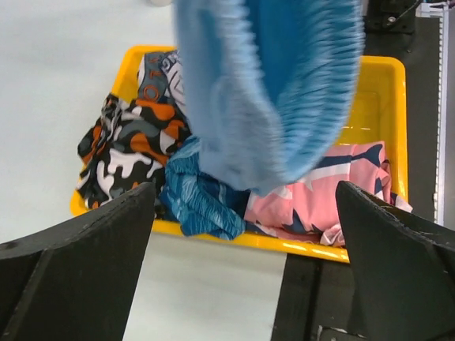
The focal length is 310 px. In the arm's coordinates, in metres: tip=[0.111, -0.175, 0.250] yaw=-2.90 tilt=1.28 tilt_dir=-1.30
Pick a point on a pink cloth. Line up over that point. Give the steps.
Pink cloth: at (299, 211)
Where the gripper would land: (268, 239)
Error right in the picture ≈ 0.032 m
Error up in the picture ≈ 0.026 m
Picture right, in the arm's axes = (cos(yaw), sin(yaw)) = (cos(-2.90), sin(-2.90)) = (-0.971, -0.239)
Picture up, in the arm's axes = (-sin(yaw), cos(yaw)) = (0.239, -0.971)
Move = error right · picture right + error up · picture up = 0.032 · (-0.971, -0.239) + 0.026 · (0.239, -0.971) = (-0.025, -0.033) m
Goal = tip + move = (0.111, -0.175) + (-0.025, -0.033) = (0.086, -0.208) m
Distance to move = √((-0.025)² + (-0.033)²) = 0.041 m
Already lined up (within 0.02 m)? 0.041 ≥ 0.02, so no
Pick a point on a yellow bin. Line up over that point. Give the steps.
Yellow bin: at (378, 110)
Where the gripper would land: (268, 239)
Error right in the picture ≈ 0.150 m
Error up in the picture ≈ 0.172 m
Picture right, in the arm's axes = (cos(yaw), sin(yaw)) = (cos(-2.90), sin(-2.90)) = (-0.971, -0.239)
Picture up, in the arm's axes = (-sin(yaw), cos(yaw)) = (0.239, -0.971)
Move = error right · picture right + error up · picture up = 0.150 · (-0.971, -0.239) + 0.172 · (0.239, -0.971) = (-0.105, -0.203) m
Goal = tip + move = (0.111, -0.175) + (-0.105, -0.203) = (0.006, -0.378) m
Distance to move = √((-0.105)² + (-0.203)²) = 0.229 m
Already lined up (within 0.02 m)? 0.229 ≥ 0.02, so no
